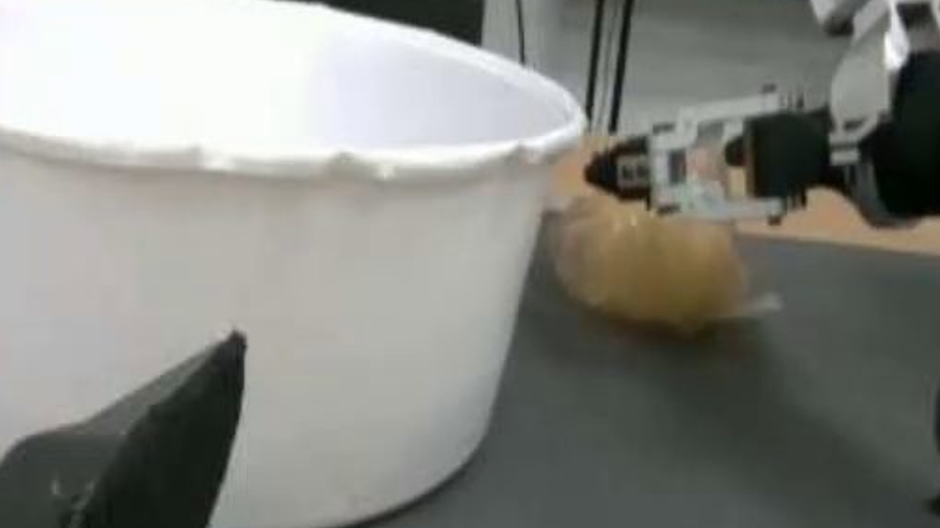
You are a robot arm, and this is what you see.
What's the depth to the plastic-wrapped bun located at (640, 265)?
approximately 44.2 cm
